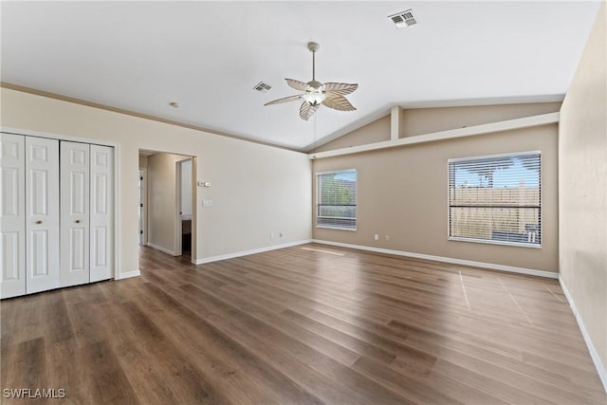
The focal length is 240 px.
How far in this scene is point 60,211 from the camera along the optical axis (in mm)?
3518

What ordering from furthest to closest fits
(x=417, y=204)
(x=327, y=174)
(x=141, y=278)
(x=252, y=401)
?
(x=327, y=174) > (x=417, y=204) > (x=141, y=278) > (x=252, y=401)

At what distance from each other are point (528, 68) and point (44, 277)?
23.9 ft

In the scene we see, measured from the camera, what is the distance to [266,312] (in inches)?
110

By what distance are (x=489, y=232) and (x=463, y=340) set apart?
323 centimetres

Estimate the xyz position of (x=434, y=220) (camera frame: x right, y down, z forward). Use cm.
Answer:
(277, 38, 515)

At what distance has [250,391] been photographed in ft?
5.33

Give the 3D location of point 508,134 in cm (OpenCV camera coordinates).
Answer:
(367, -122, 437)

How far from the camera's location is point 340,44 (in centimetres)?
315

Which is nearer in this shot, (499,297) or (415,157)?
(499,297)

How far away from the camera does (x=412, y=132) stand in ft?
18.3

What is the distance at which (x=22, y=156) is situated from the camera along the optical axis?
3209 mm

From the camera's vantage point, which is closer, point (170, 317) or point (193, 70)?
point (170, 317)

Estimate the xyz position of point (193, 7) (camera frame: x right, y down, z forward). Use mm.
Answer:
(-1099, -1960, 2453)

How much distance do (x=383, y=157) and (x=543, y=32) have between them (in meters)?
3.43

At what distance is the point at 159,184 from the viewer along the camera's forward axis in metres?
6.39

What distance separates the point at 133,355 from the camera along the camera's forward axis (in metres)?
2.01

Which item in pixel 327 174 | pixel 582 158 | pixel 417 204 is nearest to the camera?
pixel 582 158

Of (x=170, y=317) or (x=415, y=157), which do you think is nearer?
(x=170, y=317)

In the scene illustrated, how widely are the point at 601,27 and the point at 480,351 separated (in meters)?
2.73

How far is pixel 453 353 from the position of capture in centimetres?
201

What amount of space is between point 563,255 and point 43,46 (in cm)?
704

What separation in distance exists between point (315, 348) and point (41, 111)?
4.60 m
